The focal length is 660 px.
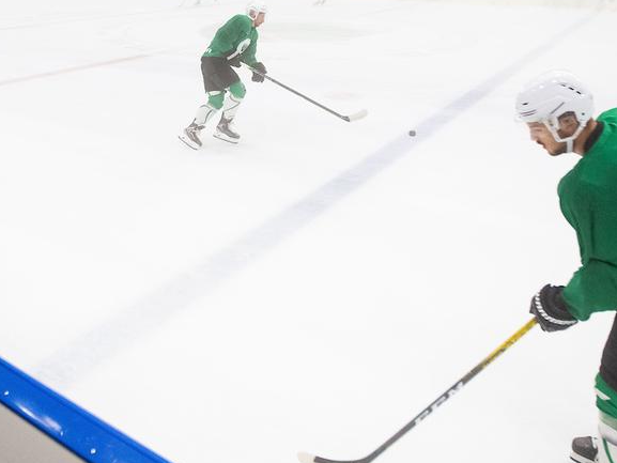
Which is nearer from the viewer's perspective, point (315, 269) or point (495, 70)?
point (315, 269)

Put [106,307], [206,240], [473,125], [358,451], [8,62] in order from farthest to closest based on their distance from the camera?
1. [8,62]
2. [473,125]
3. [206,240]
4. [106,307]
5. [358,451]

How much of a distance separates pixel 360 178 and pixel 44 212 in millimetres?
1917

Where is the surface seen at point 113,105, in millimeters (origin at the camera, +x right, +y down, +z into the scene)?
(-1730, -1122, 5643)

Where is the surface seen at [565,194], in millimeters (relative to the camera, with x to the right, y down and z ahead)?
(534, -81, 1459)

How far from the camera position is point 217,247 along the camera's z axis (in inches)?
121

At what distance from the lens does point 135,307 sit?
100 inches

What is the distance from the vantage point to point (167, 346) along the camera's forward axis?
231 centimetres

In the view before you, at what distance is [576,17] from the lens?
13.1 metres

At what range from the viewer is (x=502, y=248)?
10.9 ft

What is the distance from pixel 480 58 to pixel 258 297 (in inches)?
266

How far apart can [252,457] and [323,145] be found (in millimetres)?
3201

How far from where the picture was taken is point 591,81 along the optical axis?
742cm

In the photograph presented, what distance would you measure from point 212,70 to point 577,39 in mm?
7670

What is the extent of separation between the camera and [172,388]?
210 centimetres

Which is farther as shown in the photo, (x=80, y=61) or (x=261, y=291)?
(x=80, y=61)

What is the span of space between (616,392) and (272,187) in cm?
258

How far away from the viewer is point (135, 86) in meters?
6.45

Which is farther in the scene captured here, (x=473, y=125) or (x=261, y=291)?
(x=473, y=125)

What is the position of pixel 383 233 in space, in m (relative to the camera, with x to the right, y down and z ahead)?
(0.37, 0.01, 3.37)

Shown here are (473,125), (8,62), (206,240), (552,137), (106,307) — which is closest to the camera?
(552,137)

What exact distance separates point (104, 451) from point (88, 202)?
2673mm

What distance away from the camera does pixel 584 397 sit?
7.42 feet
